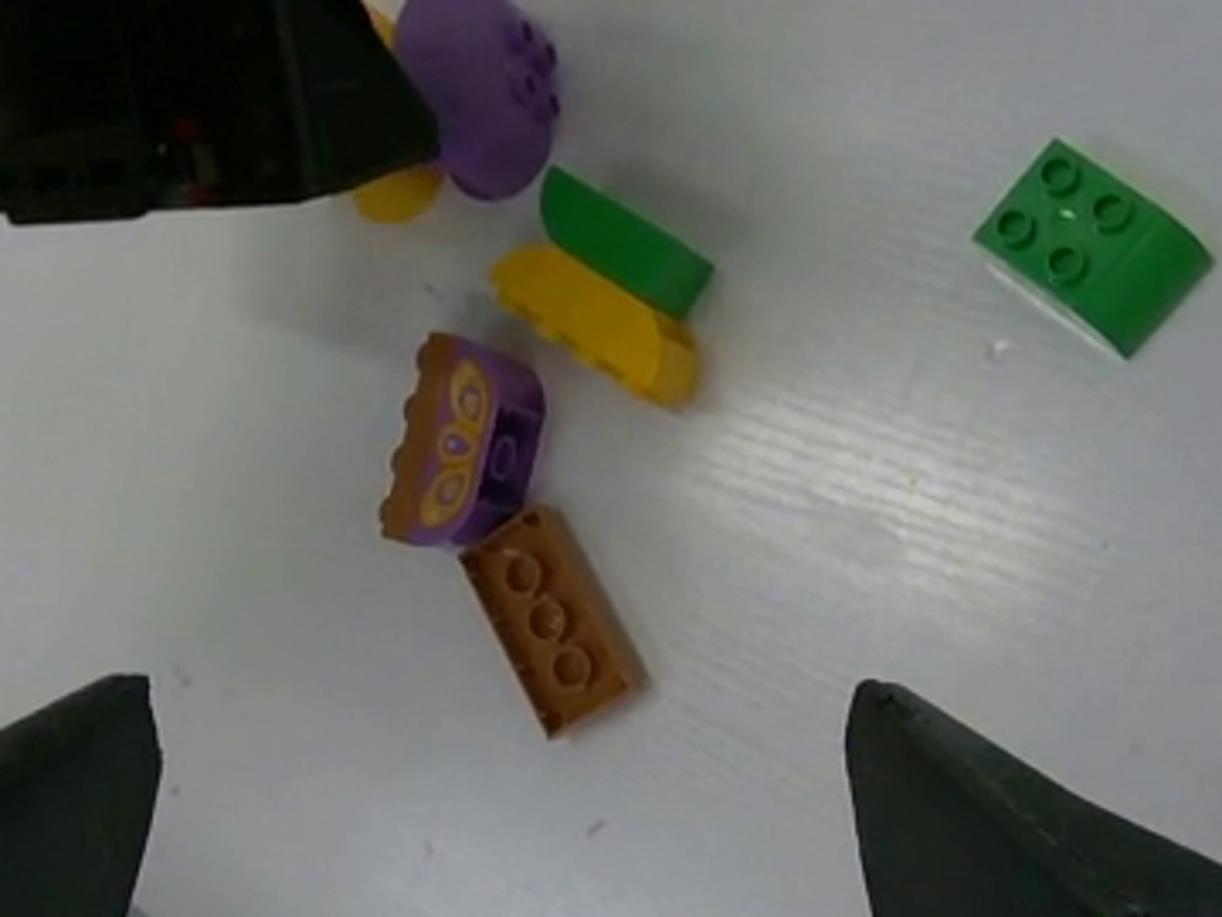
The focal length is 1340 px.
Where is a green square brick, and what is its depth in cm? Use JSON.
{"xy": [1094, 246], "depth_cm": 32.7}
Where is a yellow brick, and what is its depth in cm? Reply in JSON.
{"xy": [599, 320], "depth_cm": 37.1}
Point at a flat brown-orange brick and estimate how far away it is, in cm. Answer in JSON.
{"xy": [551, 616], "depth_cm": 39.7}
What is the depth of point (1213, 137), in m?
0.33
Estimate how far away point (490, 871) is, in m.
0.41
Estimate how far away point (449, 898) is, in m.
0.41
